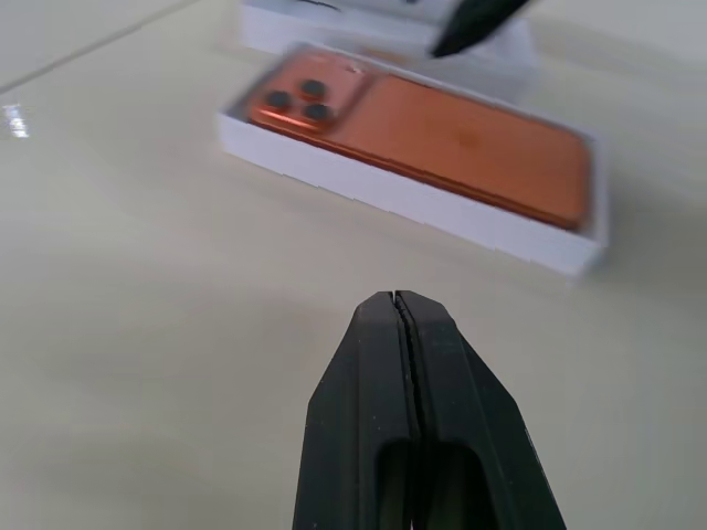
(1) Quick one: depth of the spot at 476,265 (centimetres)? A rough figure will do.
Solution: 18 centimetres
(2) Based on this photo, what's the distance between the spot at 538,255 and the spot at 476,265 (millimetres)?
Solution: 28 millimetres
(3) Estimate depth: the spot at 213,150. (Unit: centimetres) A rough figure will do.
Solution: 21 centimetres
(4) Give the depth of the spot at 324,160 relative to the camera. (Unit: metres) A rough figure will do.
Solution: 0.19 metres
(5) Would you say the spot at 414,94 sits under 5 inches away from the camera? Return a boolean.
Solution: false
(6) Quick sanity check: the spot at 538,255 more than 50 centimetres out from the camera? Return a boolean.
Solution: false
